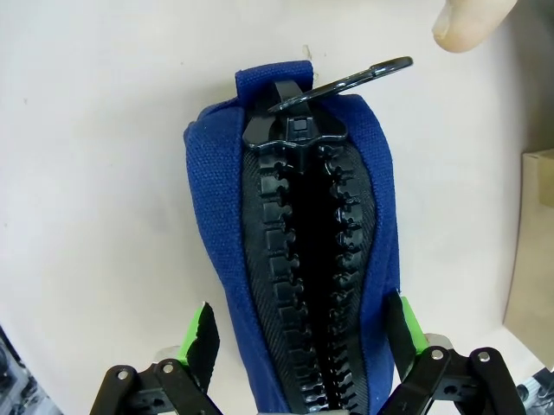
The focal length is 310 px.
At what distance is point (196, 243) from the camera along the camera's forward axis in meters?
0.199

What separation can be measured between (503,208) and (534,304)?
0.326ft

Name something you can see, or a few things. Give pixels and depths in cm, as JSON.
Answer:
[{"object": "pouch", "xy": [302, 226], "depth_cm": 10.6}]

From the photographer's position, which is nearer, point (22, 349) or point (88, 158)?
point (88, 158)

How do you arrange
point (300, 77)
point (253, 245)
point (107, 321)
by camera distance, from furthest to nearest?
1. point (107, 321)
2. point (300, 77)
3. point (253, 245)

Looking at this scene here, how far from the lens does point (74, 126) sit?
16.7cm

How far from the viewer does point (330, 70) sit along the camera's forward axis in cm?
17.5

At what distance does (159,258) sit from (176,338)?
0.069m

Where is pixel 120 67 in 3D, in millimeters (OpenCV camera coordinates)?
(-96, -89, 161)

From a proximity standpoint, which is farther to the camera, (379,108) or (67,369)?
(67,369)

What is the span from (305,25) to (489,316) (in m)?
0.305

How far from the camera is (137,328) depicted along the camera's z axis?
0.215m

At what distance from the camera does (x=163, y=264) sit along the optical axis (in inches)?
7.93

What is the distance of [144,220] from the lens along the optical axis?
191 millimetres

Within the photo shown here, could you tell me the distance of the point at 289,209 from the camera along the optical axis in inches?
3.95

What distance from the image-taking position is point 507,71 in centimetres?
18.2

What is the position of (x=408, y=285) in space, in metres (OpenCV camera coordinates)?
(0.102, 0.057, 0.226)

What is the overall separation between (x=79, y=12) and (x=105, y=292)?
19.9 centimetres
